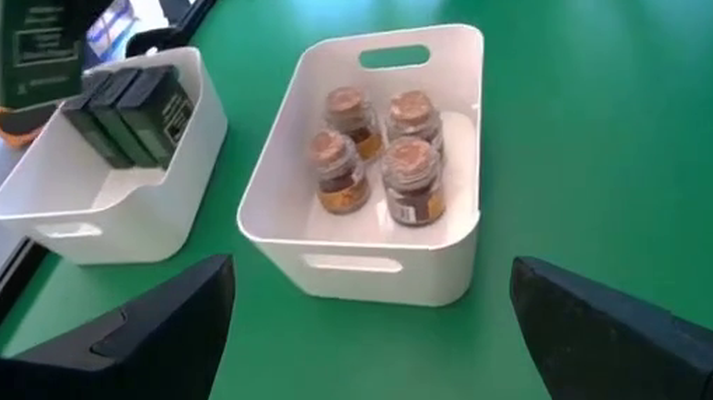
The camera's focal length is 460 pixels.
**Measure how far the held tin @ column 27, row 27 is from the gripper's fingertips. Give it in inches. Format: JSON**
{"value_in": 10.1}

